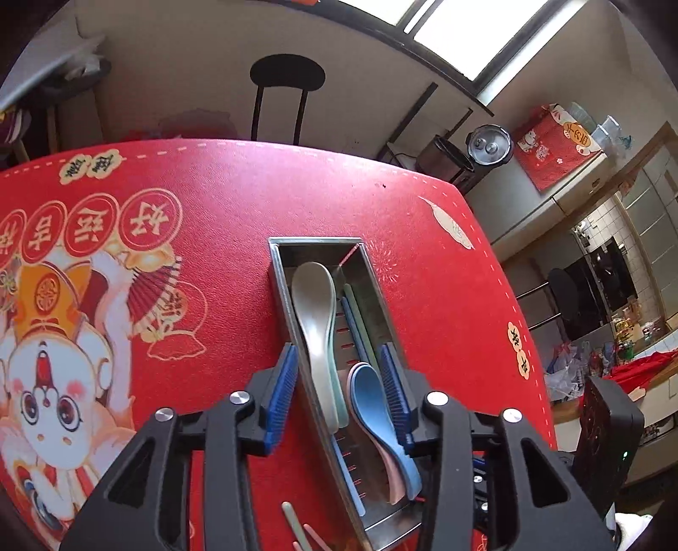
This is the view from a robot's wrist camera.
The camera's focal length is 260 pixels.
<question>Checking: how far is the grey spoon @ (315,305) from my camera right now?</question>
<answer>224mm.</answer>
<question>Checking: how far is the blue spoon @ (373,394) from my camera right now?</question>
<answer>210mm.</answer>
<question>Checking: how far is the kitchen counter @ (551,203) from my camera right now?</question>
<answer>1119mm.</answer>
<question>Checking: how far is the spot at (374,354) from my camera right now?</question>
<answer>241mm.</answer>
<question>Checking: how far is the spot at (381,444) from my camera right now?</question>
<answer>187mm.</answer>
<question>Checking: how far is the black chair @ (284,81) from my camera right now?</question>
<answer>585mm.</answer>
